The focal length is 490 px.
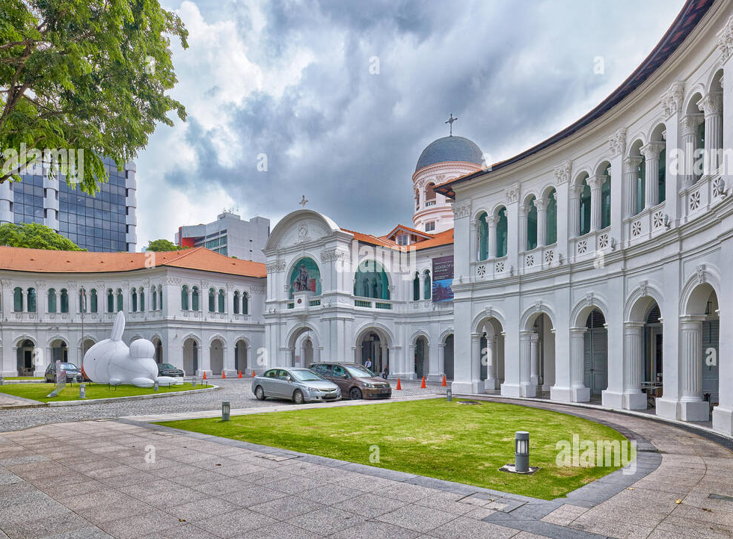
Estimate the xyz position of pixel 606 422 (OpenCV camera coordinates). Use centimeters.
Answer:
(687, 438, 1370)

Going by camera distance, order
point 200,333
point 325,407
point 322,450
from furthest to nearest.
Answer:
point 200,333 > point 325,407 > point 322,450

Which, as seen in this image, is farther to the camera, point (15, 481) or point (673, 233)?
point (673, 233)

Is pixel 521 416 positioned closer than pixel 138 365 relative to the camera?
Yes

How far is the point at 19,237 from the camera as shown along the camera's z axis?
175 ft

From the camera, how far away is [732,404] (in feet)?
37.0

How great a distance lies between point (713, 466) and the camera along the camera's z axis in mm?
8093

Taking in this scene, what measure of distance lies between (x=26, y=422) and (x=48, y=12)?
1133 centimetres

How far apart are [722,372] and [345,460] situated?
9.62m

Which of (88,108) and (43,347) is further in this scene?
(43,347)

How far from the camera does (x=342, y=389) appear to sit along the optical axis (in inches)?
843

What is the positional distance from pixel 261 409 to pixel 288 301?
2296cm

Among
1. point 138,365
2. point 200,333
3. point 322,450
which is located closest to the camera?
point 322,450

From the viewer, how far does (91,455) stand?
30.5ft

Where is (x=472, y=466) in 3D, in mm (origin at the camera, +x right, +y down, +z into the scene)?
(1826, 3409, 8239)

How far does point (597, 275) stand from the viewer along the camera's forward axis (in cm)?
1838

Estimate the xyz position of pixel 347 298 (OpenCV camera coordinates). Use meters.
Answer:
(-1.41, 2.25, 36.81)

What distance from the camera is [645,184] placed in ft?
55.9

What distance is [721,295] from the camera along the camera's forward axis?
39.3ft

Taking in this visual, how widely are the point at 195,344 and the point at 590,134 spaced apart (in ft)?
123

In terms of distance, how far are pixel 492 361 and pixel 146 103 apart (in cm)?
2102

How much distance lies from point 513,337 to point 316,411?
1016cm

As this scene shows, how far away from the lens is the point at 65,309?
45553 mm
